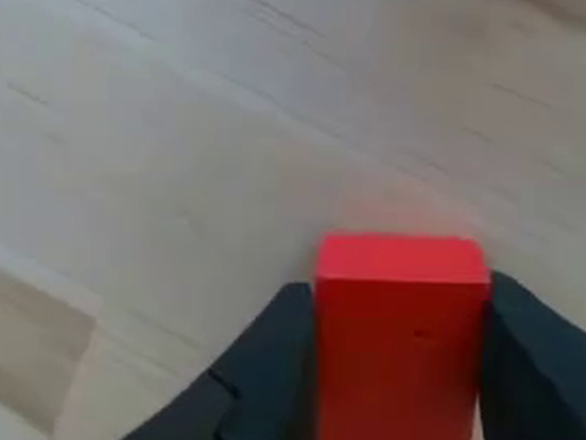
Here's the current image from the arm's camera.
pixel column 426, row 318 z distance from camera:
3.5 inches.
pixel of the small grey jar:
Small grey jar not found.
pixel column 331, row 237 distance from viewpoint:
3.8 inches.
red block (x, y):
column 398, row 372
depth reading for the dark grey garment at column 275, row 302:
No dark grey garment visible.
